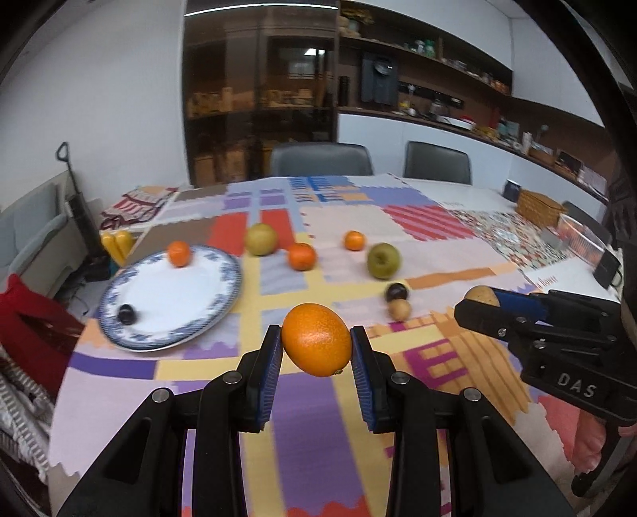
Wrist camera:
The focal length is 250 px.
**If the camera panned right, would the blue-rimmed plate at (175, 304)'s distance from the centre of the view grow?
A: no
B: yes**
B: yes

**Would an on-camera flash light the orange at (315, 338) more strongly than the dark small fruit at (397, 291)?
A: no
B: yes**
B: yes

**For a person standing where the camera is and facing the same way, which hand, right or left, is farther from the blue-rimmed plate at (175, 304)?
A: left
B: right**
B: right

